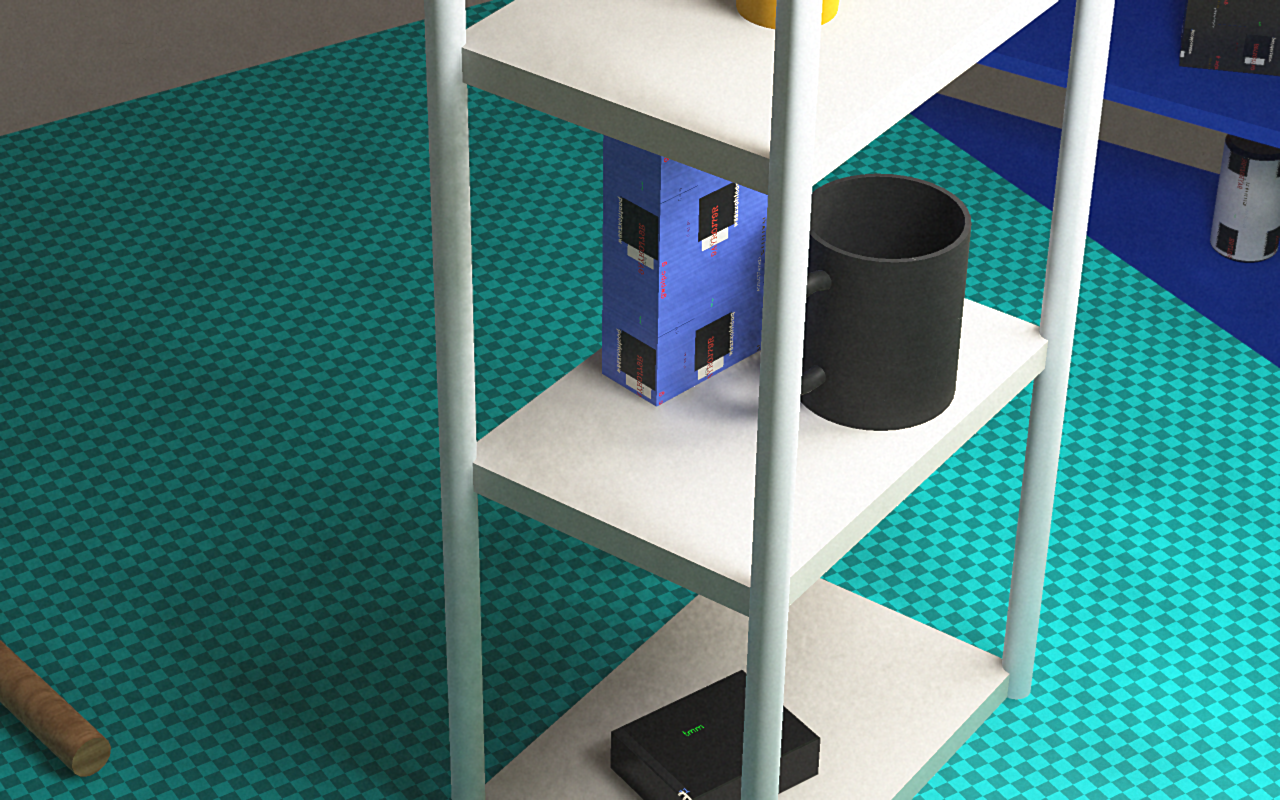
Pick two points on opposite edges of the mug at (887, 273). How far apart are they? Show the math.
Physical size ≈ 12.9 cm
Edge pixels: (878, 430), (893, 174)
Size in pixels = √((893 - 878)² + (430 - 174)²) = 256 px
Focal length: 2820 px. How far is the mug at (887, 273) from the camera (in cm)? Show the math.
Distance = focal length × physical size / size in pixels = 2820 × 12.9 / 256 = 142.1 cm
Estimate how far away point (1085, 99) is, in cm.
138.6
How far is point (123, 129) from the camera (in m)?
2.132
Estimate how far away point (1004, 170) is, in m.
2.895
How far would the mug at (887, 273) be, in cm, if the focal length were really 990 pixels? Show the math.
Distance = focal length × physical size / size in pixels = 990 × 12.9 / 256 = 49.9 cm
